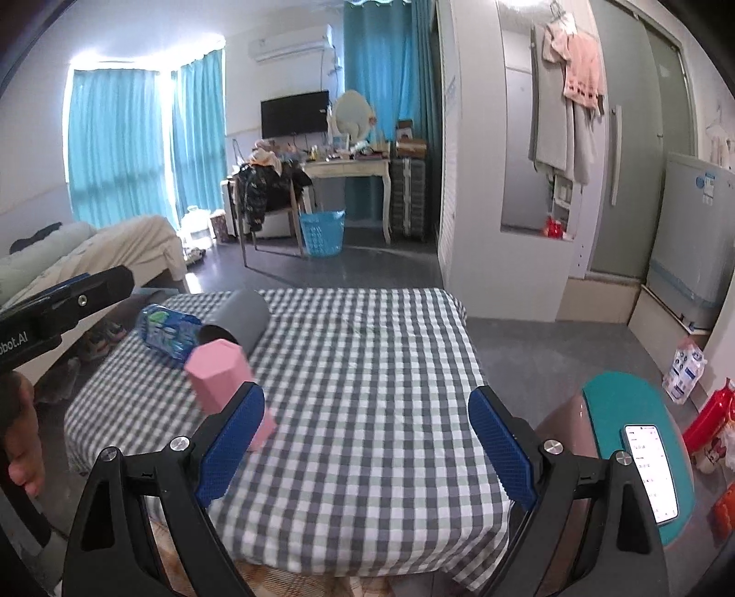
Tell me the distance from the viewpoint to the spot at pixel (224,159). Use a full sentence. From the lens, the spot at pixel (224,159) is about 105.9 in away.
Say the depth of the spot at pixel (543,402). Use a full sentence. The estimated depth of the spot at pixel (543,402) from the camera is 33.8 in.
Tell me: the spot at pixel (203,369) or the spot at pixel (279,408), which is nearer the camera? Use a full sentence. Looking at the spot at pixel (203,369) and the spot at pixel (279,408), the camera sits closer to the spot at pixel (203,369).
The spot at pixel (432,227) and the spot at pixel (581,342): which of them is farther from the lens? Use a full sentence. Ranking the spot at pixel (432,227) and the spot at pixel (581,342) by depth, the farther comes out as the spot at pixel (432,227).
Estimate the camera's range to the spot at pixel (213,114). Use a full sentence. The spot at pixel (213,114) is at a depth of 93.9 in.
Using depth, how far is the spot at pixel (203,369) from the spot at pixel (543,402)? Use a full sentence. The distance from the spot at pixel (203,369) to the spot at pixel (543,402) is 42.0 in.
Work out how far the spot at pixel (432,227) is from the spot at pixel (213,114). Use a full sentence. Between the spot at pixel (432,227) and the spot at pixel (213,114), the distance is 112.4 in.
